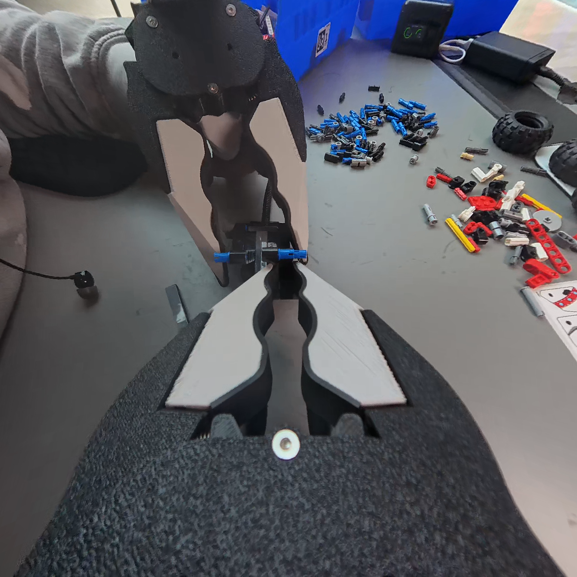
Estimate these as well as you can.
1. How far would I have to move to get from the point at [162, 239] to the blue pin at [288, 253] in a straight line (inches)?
5.7 inches.
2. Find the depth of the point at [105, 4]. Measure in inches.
98.5 inches.
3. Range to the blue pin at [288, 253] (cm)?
13.5 centimeters.
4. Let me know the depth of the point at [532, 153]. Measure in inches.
11.3 inches.
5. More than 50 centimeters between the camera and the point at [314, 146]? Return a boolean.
False
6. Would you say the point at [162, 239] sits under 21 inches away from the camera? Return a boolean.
True
